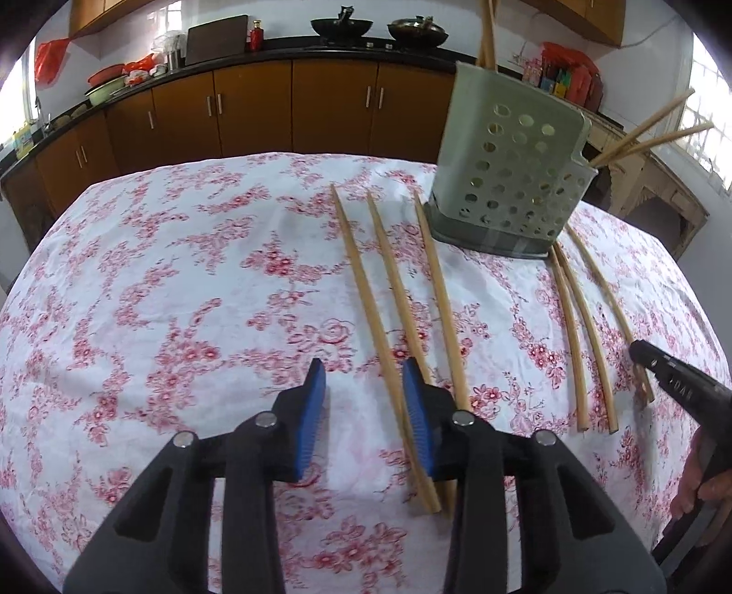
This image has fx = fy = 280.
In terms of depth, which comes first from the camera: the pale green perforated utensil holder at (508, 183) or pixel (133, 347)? pixel (133, 347)
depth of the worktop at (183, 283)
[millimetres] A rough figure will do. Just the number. 171
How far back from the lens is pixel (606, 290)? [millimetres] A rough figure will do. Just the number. 221
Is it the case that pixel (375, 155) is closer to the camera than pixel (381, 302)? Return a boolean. false
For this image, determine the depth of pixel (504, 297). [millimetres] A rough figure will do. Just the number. 193
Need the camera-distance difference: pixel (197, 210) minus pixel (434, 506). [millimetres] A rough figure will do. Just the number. 125
